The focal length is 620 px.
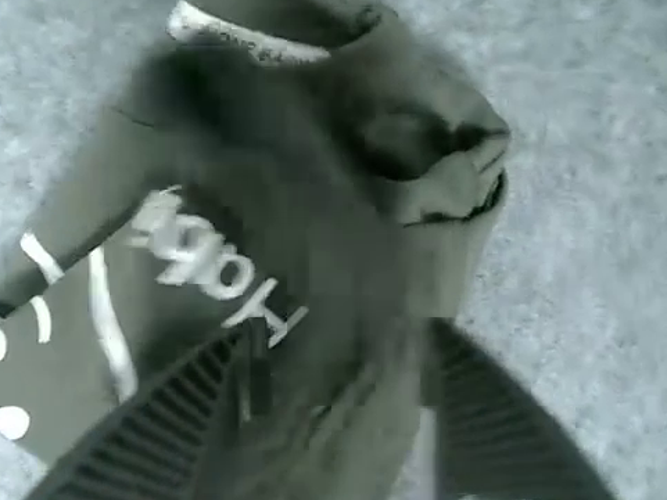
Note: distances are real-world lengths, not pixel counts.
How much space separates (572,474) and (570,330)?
120 mm

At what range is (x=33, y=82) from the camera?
0.191 m

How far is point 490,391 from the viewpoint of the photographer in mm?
107

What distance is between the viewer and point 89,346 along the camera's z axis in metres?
0.174

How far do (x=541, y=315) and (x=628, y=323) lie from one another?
0.026 meters

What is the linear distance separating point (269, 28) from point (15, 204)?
0.326 feet

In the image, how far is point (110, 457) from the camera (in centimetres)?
9.0

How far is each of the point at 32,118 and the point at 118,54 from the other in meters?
0.035

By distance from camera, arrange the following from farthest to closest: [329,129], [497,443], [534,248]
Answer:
[534,248]
[329,129]
[497,443]

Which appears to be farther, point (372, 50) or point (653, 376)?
point (653, 376)

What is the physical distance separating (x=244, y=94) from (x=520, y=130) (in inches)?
3.25

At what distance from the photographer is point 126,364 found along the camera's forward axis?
0.572 ft

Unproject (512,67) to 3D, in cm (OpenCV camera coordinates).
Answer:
(5.2, -5.4, 18.5)

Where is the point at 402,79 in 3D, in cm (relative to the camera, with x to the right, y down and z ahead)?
(1.9, -4.7, 17.1)

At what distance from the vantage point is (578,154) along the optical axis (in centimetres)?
18.9

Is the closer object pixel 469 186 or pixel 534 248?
pixel 469 186

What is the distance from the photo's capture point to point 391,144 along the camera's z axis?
0.173 metres

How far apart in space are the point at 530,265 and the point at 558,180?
0.027 metres

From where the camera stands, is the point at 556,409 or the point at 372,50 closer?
the point at 372,50

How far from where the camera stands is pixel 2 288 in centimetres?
20.3

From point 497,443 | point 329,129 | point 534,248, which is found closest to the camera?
point 497,443

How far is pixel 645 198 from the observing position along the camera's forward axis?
0.191 m

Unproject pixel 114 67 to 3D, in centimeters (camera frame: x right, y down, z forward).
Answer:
(-6.7, -5.6, 18.9)
